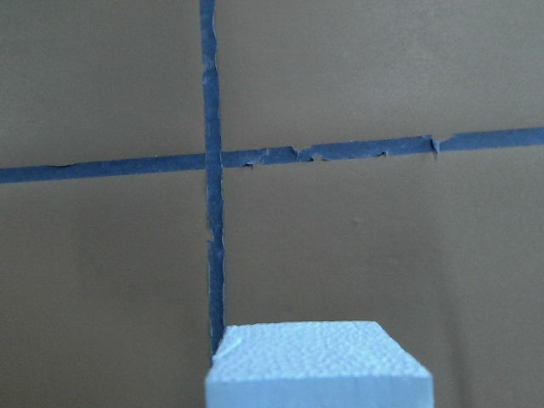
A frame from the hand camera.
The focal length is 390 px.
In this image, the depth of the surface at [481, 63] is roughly 23 centimeters.
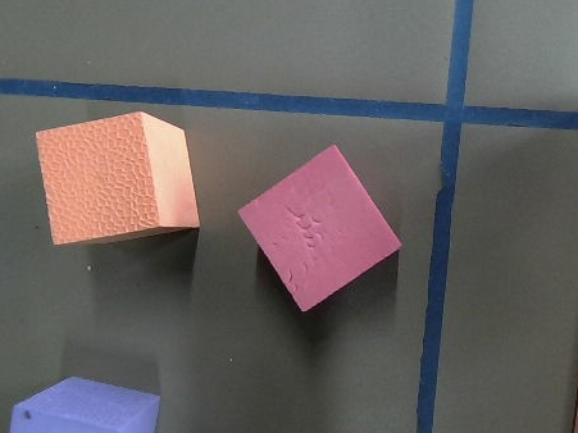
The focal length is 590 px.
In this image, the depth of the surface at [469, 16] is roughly 34 centimeters.
